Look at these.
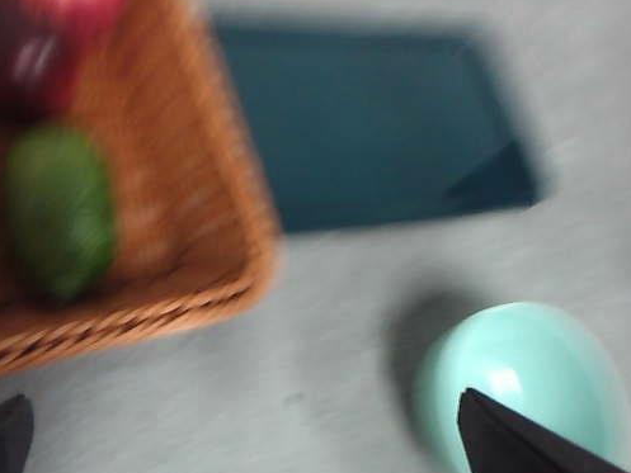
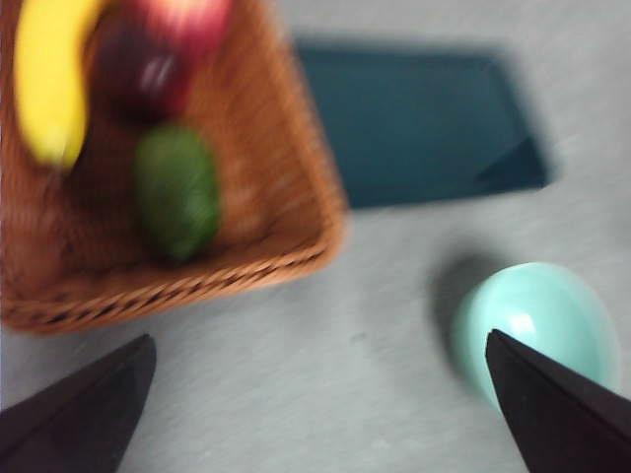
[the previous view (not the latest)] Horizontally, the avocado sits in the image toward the left.
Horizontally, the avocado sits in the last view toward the left.
